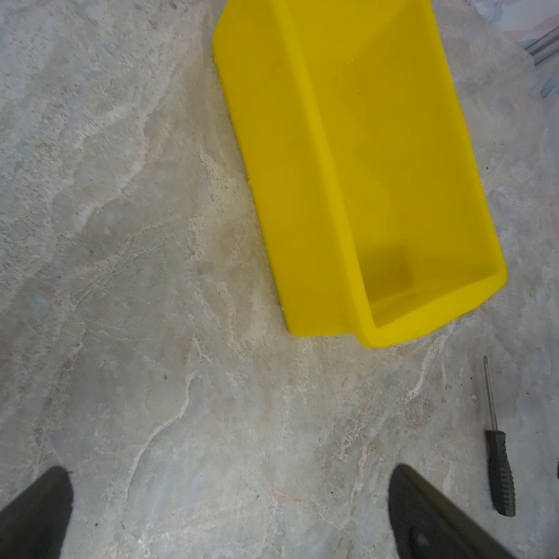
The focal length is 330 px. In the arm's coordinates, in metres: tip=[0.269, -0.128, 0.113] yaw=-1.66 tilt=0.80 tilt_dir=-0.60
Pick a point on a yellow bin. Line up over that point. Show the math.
Yellow bin: pixel (379, 229)
Spot straight below the gripper: (146, 430)
Error right in the picture ≈ 0.198 m
Error up in the picture ≈ 0.144 m
Picture right, in the arm's axes = (cos(yaw), sin(yaw)) = (cos(-1.66), sin(-1.66)) = (-0.089, -0.996)
Picture up, in the arm's axes = (-sin(yaw), cos(yaw)) = (0.996, -0.089)
Move = error right * picture right + error up * picture up = 0.198 * (-0.089, -0.996) + 0.144 * (0.996, -0.089) = (0.126, -0.210) m
New position = tip + move = (0.269, -0.128) + (0.126, -0.210) = (0.395, -0.338) m
Distance to move = sqrt(0.126^2 + (-0.210)^2) = 0.245 m
Lined up already (within 0.02 m)? 0.245 >= 0.02, so no
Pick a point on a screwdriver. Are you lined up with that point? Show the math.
Screwdriver: pixel (499, 467)
Spot straight below the gripper: (146, 430)
Error right in the picture ≈ 0.355 m
Error up in the picture ≈ -0.060 m
Picture right, in the arm's axes = (cos(yaw), sin(yaw)) = (cos(-1.66), sin(-1.66)) = (-0.089, -0.996)
Picture up, in the arm's axes = (-sin(yaw), cos(yaw)) = (0.996, -0.089)
Move = error right * picture right + error up * picture up = 0.355 * (-0.089, -0.996) + (-0.060) * (0.996, -0.089) = (-0.091, -0.348) m
New position = tip + move = (0.269, -0.128) + (-0.091, -0.348) = (0.178, -0.476) m
Distance to move = sqrt((-0.091)^2 + (-0.348)^2) = 0.360 m
Lined up (within 0.02 m)? 0.360 >= 0.02, so no
